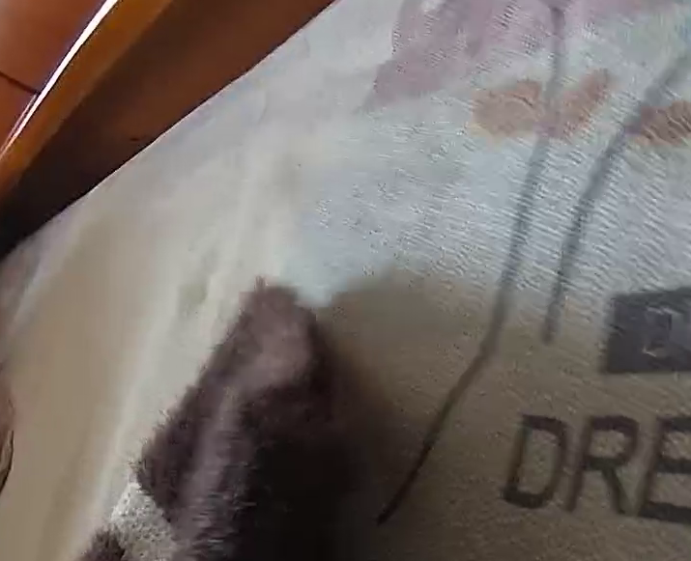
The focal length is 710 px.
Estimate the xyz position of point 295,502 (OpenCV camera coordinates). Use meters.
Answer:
(-0.007, 0.033, 0.105)

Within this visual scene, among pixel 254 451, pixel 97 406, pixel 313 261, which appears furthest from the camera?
pixel 97 406

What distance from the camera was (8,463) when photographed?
14.37 inches

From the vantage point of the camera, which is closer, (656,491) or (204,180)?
(656,491)

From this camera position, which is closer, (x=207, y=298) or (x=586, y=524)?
(x=586, y=524)

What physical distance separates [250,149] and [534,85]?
15.0 cm

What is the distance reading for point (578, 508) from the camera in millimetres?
97

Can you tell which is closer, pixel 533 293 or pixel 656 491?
pixel 656 491

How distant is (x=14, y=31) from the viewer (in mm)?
421

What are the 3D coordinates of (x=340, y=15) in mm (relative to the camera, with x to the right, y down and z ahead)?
(2, -107, 277)

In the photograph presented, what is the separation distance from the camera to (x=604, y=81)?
13.6 cm

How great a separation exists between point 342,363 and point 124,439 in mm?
123

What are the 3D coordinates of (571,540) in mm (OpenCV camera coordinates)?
(34, 35, 96)

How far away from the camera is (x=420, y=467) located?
0.13 meters

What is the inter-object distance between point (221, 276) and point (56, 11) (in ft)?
0.82

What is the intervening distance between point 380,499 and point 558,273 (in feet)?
0.17

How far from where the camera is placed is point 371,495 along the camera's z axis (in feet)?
0.43

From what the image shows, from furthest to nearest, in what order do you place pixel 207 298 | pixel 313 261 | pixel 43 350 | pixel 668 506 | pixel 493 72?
pixel 43 350 > pixel 207 298 > pixel 313 261 > pixel 493 72 > pixel 668 506

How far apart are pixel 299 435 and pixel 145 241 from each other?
9.88 inches

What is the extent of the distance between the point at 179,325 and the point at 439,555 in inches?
6.52

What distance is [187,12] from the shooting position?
13.62 inches

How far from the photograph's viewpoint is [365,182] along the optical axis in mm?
195

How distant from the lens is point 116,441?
0.25 m
